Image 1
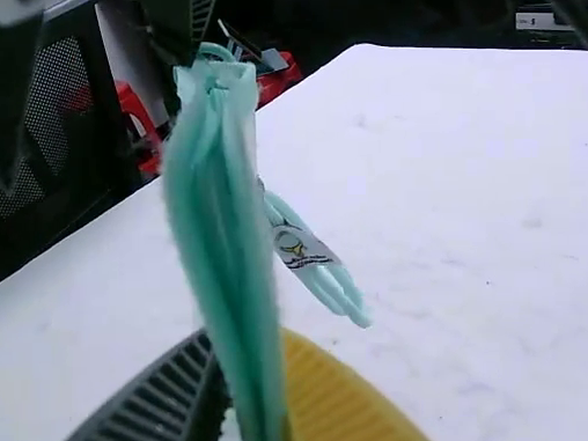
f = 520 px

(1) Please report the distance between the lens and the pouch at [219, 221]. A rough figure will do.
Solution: That's 11 cm.
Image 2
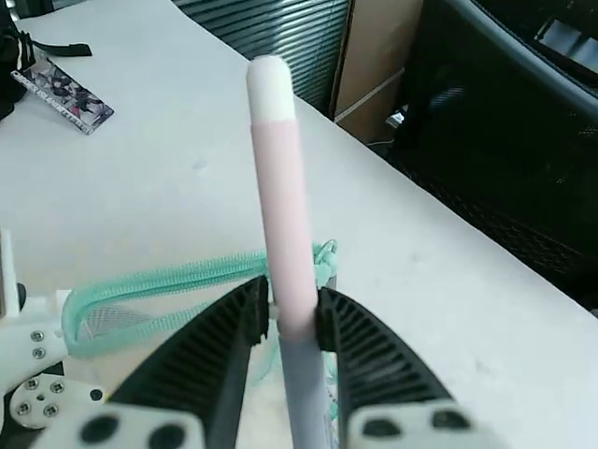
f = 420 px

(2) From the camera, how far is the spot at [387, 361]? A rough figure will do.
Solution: Somewhere near 10 cm.
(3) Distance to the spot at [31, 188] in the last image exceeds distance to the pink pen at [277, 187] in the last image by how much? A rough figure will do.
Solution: 33 cm behind.
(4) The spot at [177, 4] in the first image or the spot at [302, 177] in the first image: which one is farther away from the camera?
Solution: The spot at [302, 177] in the first image, by depth.
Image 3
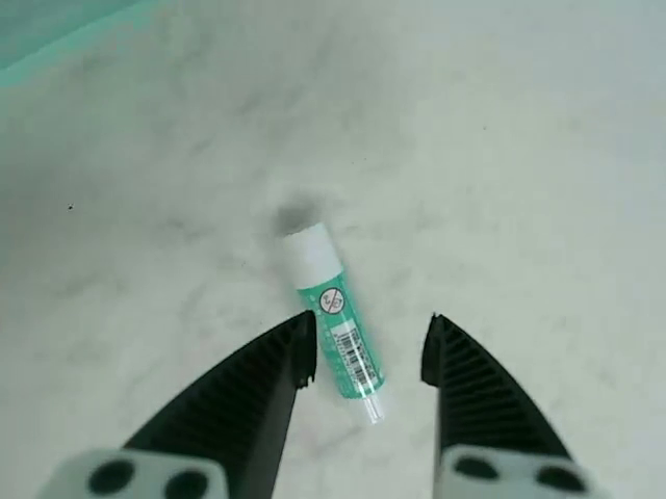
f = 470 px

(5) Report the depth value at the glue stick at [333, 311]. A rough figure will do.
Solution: 18 cm from the camera.
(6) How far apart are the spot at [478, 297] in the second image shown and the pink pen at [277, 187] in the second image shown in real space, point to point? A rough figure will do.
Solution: That's roughly 42 cm.
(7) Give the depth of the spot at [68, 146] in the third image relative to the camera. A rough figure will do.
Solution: Its depth is about 17 cm.
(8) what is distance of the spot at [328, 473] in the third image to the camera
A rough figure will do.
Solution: Looks like 20 cm.
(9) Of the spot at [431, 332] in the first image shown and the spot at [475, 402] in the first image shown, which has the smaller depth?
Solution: The spot at [475, 402] in the first image shown, by the look of it.
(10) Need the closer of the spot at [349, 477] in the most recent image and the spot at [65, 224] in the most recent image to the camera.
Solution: It looks like the spot at [65, 224] in the most recent image is nearer.
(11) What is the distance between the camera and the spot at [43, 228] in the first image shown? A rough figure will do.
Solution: Close to 66 cm.
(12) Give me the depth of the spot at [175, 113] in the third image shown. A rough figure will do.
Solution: Roughly 17 cm.
